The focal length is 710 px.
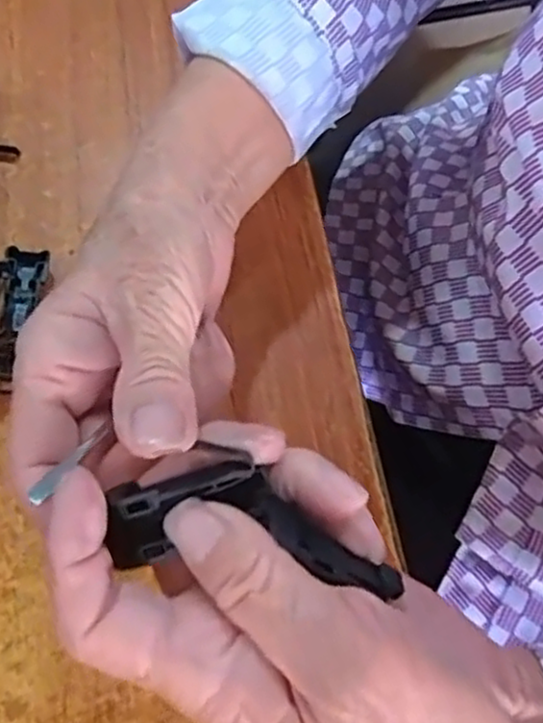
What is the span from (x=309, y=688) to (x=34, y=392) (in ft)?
0.364

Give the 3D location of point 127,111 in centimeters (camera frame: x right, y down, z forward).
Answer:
(-8.1, -14.1, 37.5)

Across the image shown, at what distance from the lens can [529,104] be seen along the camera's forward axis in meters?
0.271

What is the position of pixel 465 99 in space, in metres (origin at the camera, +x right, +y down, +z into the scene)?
(0.124, -0.170, 0.451)

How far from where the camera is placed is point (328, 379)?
0.324m

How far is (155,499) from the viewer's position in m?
0.203

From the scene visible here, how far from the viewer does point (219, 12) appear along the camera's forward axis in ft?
0.901

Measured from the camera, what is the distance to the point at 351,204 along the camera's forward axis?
45.0 centimetres

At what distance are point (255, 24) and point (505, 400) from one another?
0.202 metres

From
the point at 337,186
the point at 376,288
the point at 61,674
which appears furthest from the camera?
the point at 337,186

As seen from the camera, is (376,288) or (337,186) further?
(337,186)

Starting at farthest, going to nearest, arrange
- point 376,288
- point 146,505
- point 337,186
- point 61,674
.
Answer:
point 337,186 → point 376,288 → point 61,674 → point 146,505

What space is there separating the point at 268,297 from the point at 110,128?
136mm

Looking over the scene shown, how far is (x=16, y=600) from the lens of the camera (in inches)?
11.11

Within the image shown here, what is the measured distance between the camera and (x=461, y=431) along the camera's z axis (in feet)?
1.217

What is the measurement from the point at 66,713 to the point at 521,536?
0.210m

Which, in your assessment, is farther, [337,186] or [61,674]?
[337,186]

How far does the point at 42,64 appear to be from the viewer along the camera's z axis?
39.0cm

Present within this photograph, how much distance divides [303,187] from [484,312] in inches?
4.22

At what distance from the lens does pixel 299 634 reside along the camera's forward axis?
0.607ft

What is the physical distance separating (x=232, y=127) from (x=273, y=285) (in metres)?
0.092

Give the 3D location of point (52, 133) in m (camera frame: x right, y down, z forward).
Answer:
(-0.122, -0.127, 0.367)
